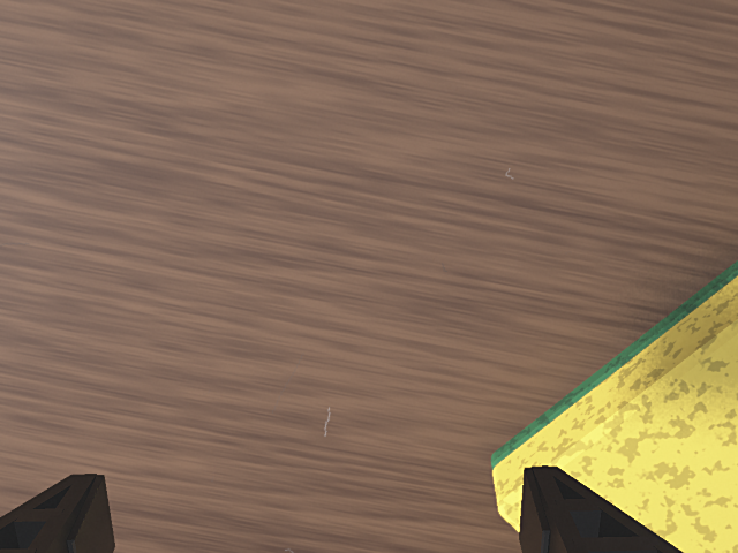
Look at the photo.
The sponge at column 737, row 406 is how far from the camera?
A: 87.8 cm B: 43.1 cm C: 21.1 cm
C

I want to know how far point column 533, row 401 is from the camera.
A: 24.4 cm B: 82.7 cm C: 44.9 cm D: 152.4 cm
A

At what distance from the camera does point column 637, row 476 appear?
A: 44.3 cm B: 21.9 cm
B

Point column 731, row 411 and point column 13, row 366: which one is nearer to the camera?
A: point column 13, row 366 B: point column 731, row 411
B

